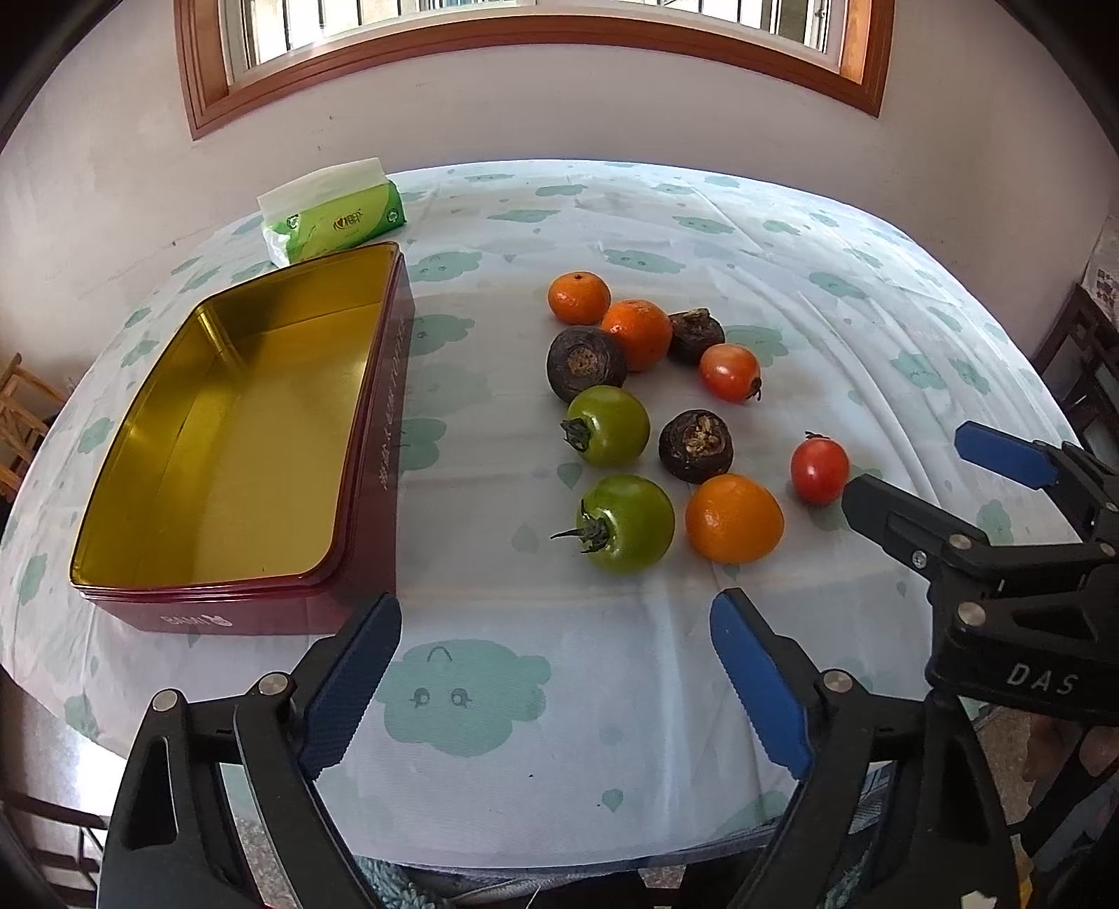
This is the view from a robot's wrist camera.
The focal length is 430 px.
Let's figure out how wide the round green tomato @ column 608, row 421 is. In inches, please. around 1.4 inches
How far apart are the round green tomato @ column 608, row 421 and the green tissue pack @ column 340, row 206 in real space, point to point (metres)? around 0.353 metres
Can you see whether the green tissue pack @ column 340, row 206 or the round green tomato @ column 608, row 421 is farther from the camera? the green tissue pack
